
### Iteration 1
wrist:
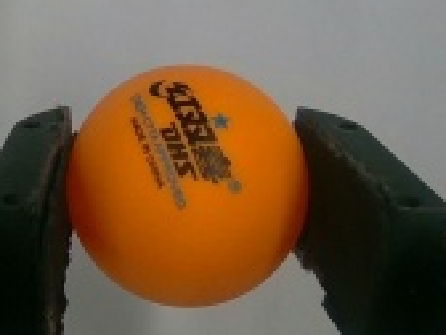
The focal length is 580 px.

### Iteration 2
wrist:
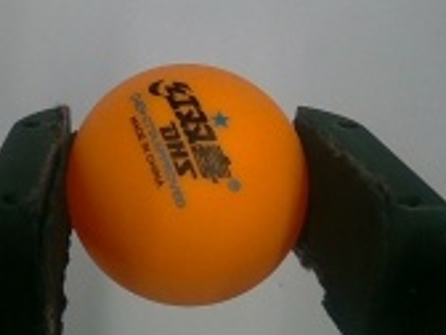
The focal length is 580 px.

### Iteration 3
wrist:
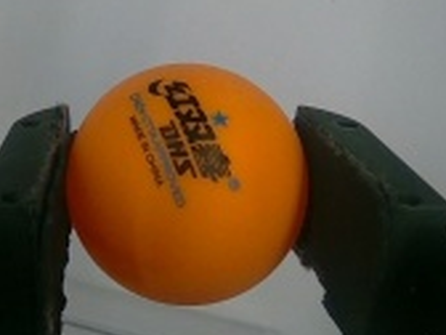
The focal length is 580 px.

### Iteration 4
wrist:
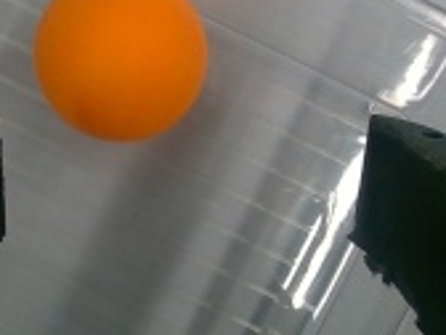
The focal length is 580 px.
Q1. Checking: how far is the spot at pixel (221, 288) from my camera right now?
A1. 6.8 in.

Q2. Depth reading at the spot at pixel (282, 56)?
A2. 6.5 in.

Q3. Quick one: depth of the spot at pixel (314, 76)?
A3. 6.6 in.

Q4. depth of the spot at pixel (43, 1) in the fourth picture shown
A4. 6.1 in.

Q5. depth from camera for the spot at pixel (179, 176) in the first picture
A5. 2.7 in.

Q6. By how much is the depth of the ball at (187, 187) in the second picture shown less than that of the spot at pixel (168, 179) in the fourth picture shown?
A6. 3.8 in.

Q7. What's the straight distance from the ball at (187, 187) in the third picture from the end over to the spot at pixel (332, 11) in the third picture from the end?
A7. 8.1 in.

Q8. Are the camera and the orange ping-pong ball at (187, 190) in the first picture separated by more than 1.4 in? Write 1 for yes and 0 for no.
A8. 1

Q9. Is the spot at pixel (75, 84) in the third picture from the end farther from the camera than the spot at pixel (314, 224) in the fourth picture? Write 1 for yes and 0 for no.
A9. 1

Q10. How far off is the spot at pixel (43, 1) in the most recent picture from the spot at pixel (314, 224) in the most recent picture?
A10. 3.9 in.

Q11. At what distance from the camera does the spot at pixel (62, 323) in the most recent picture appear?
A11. 6.7 in.

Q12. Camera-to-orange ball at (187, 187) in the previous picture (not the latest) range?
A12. 2.7 in.

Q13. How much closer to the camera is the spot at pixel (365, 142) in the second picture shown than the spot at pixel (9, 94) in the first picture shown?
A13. 3.4 in.

